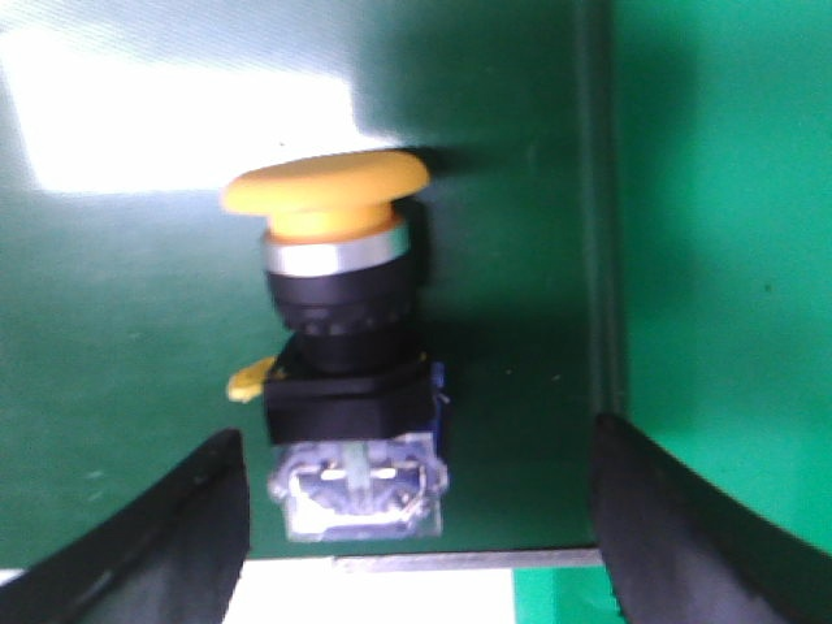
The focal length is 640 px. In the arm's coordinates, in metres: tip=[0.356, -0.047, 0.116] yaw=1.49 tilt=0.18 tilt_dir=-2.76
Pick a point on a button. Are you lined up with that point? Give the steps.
Button: pixel (345, 338)
Where the gripper would land: (434, 430)
Gap right in the image ~ -0.017 m
Gap up in the image ~ 0.022 m
Image right, in the arm's axes = (cos(yaw), sin(yaw)) = (cos(1.49), sin(1.49)) = (0.081, 0.997)
Image up, in the arm's axes = (-sin(yaw), cos(yaw)) = (-0.997, 0.081)
Move = gap right * image right + gap up * image up = -0.017 * (0.081, 0.997) + 0.022 * (-0.997, 0.081) = (-0.023, -0.015) m
Target = tip + move = (0.356, -0.047) + (-0.023, -0.015) = (0.333, -0.062) m
Length of the move = sqrt((-0.023)**2 + (-0.015)**2) = 0.027 m
Lined up (within 0.02 m)? 0.027 >= 0.02, so no
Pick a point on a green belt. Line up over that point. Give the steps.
Green belt: pixel (703, 195)
Where the gripper would land: (434, 430)
Gap right in the image ~ 0.081 m
Gap up in the image ~ 0.044 m
Image right, in the arm's axes = (cos(yaw), sin(yaw)) = (cos(1.49), sin(1.49)) = (0.081, 0.997)
Image up, in the arm's axes = (-sin(yaw), cos(yaw)) = (-0.997, 0.081)
Move = gap right * image right + gap up * image up = 0.081 * (0.081, 0.997) + 0.044 * (-0.997, 0.081) = (-0.037, 0.084) m
Target = tip + move = (0.356, -0.047) + (-0.037, 0.084) = (0.319, 0.037) m
Length of the move = sqrt((-0.037)**2 + 0.084**2) = 0.092 m
Lined up before moving (within 0.02 m)? 0.092 >= 0.02, so no
